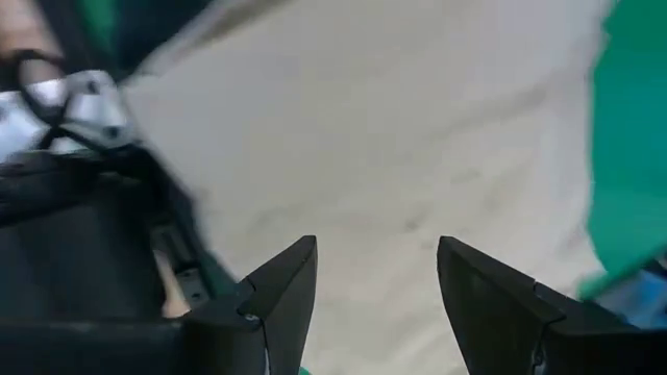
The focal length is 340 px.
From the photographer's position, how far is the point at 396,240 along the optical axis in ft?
1.130

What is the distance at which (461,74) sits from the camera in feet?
1.022

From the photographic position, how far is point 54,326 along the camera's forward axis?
0.117ft

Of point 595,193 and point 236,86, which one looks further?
point 595,193

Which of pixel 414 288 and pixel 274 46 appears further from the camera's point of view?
pixel 414 288

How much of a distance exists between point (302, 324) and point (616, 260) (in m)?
0.570

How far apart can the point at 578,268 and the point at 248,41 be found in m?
0.497

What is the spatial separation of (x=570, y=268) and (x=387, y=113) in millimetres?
355

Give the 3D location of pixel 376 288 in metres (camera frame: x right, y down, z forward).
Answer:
(0.042, 0.102, 0.355)

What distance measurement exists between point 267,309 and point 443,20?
30.3cm

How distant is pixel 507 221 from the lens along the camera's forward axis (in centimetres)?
38.6

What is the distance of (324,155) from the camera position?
0.297 m

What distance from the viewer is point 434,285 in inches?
14.92

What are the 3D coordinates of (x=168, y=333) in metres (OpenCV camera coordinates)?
(-0.018, 0.015, 0.035)

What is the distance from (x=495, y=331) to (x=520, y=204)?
365 millimetres

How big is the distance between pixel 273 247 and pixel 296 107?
0.410 feet

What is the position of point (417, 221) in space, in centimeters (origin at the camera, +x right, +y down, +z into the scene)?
(8.3, 3.1, 34.5)

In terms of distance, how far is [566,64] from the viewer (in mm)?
350

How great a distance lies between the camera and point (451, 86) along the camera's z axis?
0.312 meters

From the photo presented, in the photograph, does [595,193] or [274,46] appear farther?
[595,193]

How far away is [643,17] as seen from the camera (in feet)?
1.192
